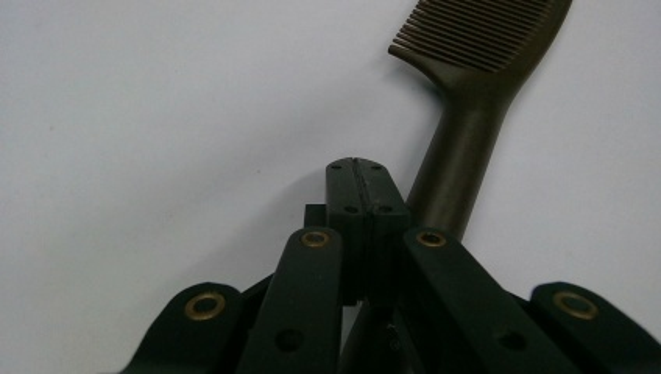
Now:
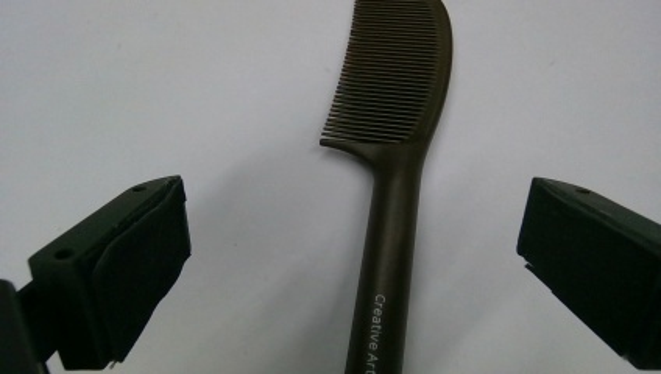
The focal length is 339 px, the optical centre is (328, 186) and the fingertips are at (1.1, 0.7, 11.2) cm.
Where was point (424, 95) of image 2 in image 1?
[532, 23]
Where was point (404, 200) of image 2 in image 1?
[478, 138]
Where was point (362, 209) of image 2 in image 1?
[422, 140]
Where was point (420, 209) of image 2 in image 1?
[493, 157]
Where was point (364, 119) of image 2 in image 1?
[449, 36]
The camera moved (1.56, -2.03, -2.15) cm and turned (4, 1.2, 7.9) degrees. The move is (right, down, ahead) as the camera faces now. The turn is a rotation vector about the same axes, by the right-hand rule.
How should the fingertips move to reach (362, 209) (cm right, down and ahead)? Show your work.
In image 1: (422, 140)
Lens distortion: small
With the camera's turn undone = (422, 140) rotated by (-4, -1.2, -7.9) degrees = (408, 152)
Shift in y = 152 - 209 = -57 px
Pixels from centre = 152 - 186 = -34 px
Depth = (focal length * move down - pixels from centre * move ahead) / shift = (339 * (-2.03) - (-34) * (-2.15)) / (-57) = (-688.17 - 73.1) / (-57) = -761.27 / (-57) = 13.4 cm
Right of the camera = (x - centre x) * depth / focal length = (362 - 328) * 13.4 / 339 = 1.3 cm
Down from the camera = (y - centre y) * depth / focal length = (209 - 186) * 13.4 / 339 = 0.9 cm
Offset = (right, down, depth) - fingertips = (1.3, 0.9, 13.4) - (1.1, 0.7, 11.2) = (0.2, 0.2, 2.2) cm
Between the fingers? no
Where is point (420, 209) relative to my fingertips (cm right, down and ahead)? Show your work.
In image 1: (493, 157)
Lens distortion: small
With the camera's turn undone = (493, 157) rotated by (-4, -1.2, -7.9) degrees = (480, 159)
Shift in x = 480 - 420 = 60 px
Pixels from centre = 480 - 328 = 152 px
Depth = (focal length * move right - pixels from centre * move ahead) / shift = (339 * 1.56 - 152 * (-2.15)) / 60 = (528.84 - (-326.8)) / 60 = 855.64 / 60 = 14.3 cm
Right of the camera = (x - centre x) * depth / focal length = (420 - 328) * 14.3 / 339 = 3.9 cm
Down from the camera = (y - centre y) * depth / focal length = (209 - 186) * 14.3 / 339 = 1.0 cm
Offset = (right, down, depth) - fingertips = (3.9, 1.0, 14.3) - (1.1, 0.7, 11.2) = (2.8, 0.3, 3.1) cm
Between the fingers? no
